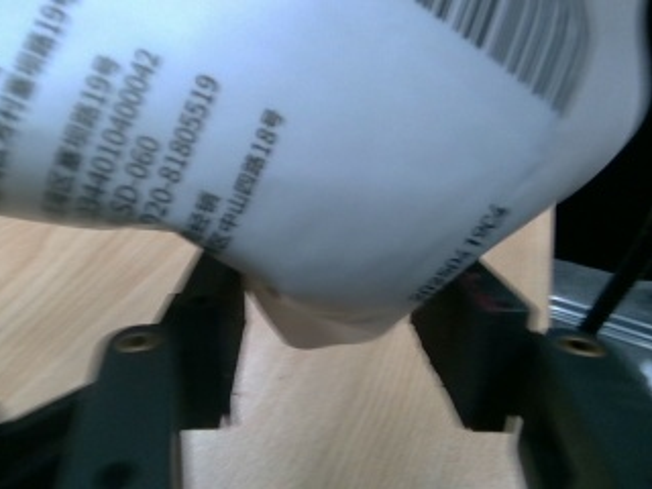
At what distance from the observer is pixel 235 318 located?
0.272ft

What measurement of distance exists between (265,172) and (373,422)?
127mm

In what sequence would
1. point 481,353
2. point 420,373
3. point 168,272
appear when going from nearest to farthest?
point 481,353, point 420,373, point 168,272

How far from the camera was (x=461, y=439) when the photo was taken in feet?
0.524

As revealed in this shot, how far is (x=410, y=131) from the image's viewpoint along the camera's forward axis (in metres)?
0.066

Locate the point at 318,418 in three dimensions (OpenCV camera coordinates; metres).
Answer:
(-0.003, 0.063, 0.161)

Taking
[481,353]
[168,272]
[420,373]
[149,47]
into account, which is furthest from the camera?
[168,272]

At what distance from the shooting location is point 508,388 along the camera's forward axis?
81mm

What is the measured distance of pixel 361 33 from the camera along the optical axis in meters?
0.061

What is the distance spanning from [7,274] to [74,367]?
0.079 meters

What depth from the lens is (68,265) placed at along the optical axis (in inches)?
8.47

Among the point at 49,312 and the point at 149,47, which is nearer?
the point at 149,47

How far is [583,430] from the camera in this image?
0.059 metres

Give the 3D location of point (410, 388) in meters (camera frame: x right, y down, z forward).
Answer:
(0.032, 0.056, 0.175)

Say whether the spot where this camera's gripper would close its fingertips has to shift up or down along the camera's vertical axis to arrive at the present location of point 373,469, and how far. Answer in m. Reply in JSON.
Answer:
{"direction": "down", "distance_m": 0.067}

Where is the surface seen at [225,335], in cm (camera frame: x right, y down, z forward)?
(-1.8, 1.6, 7.6)

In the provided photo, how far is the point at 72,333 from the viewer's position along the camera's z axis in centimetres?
18.1

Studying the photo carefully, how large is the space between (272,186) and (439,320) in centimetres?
4.8

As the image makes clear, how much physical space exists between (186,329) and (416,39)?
0.056 metres

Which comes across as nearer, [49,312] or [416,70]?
[416,70]

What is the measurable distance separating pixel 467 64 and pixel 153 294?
0.588 ft

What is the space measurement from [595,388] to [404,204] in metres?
0.037

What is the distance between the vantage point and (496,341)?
0.254 feet

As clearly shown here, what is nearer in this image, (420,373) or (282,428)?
(282,428)

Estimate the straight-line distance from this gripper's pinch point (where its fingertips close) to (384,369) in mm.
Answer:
83

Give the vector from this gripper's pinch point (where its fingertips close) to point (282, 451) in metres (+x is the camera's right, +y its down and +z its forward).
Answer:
(-0.015, 0.063, 0.036)

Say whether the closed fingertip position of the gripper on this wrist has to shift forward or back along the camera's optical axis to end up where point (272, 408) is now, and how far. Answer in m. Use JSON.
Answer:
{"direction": "forward", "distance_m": 0.048}
